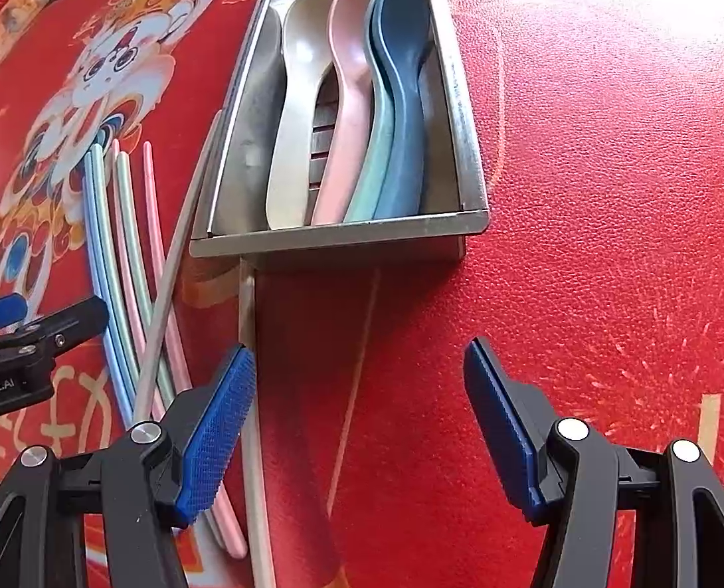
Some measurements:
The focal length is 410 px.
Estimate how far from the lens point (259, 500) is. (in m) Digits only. 0.136
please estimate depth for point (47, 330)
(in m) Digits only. 0.134
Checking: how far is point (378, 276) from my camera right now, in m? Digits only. 0.155
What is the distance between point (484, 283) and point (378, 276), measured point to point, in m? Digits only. 0.040
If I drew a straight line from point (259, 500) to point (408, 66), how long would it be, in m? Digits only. 0.190
